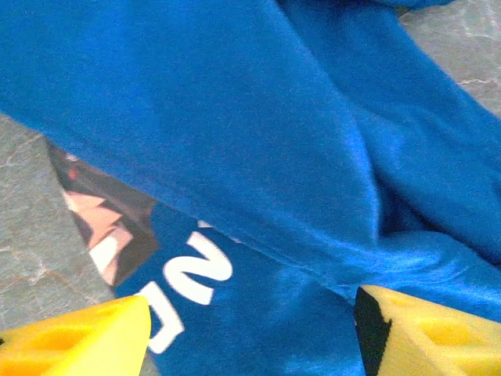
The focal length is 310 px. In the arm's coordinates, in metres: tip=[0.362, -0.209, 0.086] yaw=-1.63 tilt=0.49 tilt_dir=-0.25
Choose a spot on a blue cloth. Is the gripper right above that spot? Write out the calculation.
Blue cloth: at (293, 124)
Where the gripper would land: (239, 261)
Gap right in the picture ~ 0.024 m
Gap up in the picture ~ 0.064 m
Picture right, in the arm's axes = (cos(yaw), sin(yaw)) = (cos(-1.63), sin(-1.63)) = (-0.059, -0.998)
Picture up, in the arm's axes = (-sin(yaw), cos(yaw)) = (0.998, -0.059)
Move = gap right * picture right + gap up * picture up = 0.024 * (-0.059, -0.998) + 0.064 * (0.998, -0.059) = (0.062, -0.028) m
New position = tip + move = (0.362, -0.209) + (0.062, -0.028) = (0.424, -0.237) m
Length of the move = sqrt(0.062**2 + (-0.028)**2) = 0.068 m
Lined up (within 0.02 m)? 0.068 >= 0.02, so no
